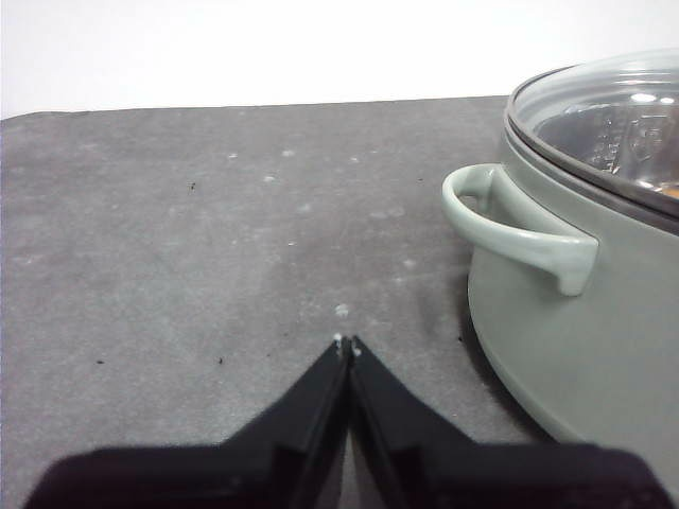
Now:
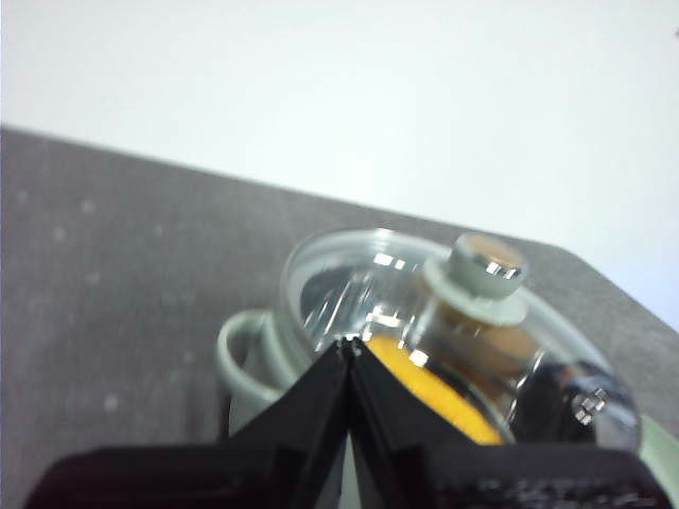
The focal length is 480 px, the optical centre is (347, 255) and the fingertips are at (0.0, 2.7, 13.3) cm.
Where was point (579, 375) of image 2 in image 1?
out of view
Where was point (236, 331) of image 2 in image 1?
[463, 184]
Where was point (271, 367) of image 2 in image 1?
[518, 213]
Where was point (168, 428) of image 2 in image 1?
[403, 328]
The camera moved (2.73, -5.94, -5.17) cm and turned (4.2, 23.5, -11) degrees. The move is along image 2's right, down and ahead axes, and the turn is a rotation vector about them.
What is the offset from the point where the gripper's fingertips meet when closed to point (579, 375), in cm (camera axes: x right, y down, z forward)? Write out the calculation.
Match in image 1: out of view, so can't triangulate
Depth ≈ 33.3 cm
Right of the camera = (x − centre x) × depth ÷ focal length = (579 − 347) × 33.3 ÷ 480 = 16.1 cm
Down from the camera = (y − centre y) × depth ÷ focal length = (375 − 255) × 33.3 ÷ 480 = 8.3 cm
From the fingertips = (right, down, depth) − fingertips = (16.1, 8.3, 33.3) − (0.0, 2.7, 13.3) = (16.1, 5.6, 20.0) cm
Between the fingers? no
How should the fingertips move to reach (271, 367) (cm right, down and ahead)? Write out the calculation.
Match in image 1: (518, 213)
Lens distortion: small
With the camera's turn undone = (518, 213) rotated by (-4.2, -23.5, 11) degrees = (316, 263)
Parallax in y = 263 − 367 = -104 px
Pixels from centre = 263 − 255 = 8 px
Depth = (focal length × move down − pixels from centre × move ahead) ÷ parallax = (480 × (-5.94) − 8 × (-5.17)) ÷ (-104) = (-2851.2 − (-41.36)) ÷ (-104) = -2809.84 ÷ (-104) = 27.0 cm
Right of the camera = (x − centre x) × depth ÷ focal length = (271 − 347) × 27.0 ÷ 480 = -4.3 cm
Down from the camera = (y − centre y) × depth ÷ focal length = (367 − 255) × 27.0 ÷ 480 = 6.3 cm
From the fingertips = (right, down, depth) − fingertips = (-4.3, 6.3, 27.0) − (0.0, 2.7, 13.3) = (-4.3, 3.6, 13.7) cm
Between the fingers? no
